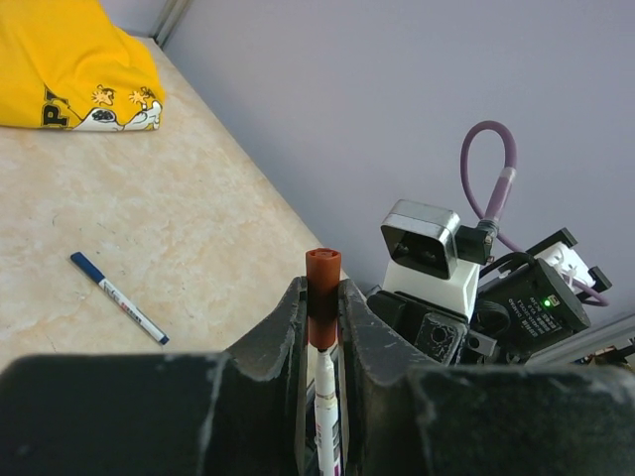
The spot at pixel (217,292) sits 541 mm from the camera.
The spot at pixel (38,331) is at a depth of 365 mm.
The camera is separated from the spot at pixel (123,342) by 413 mm.
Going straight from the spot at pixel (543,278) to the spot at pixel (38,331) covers 437 mm.
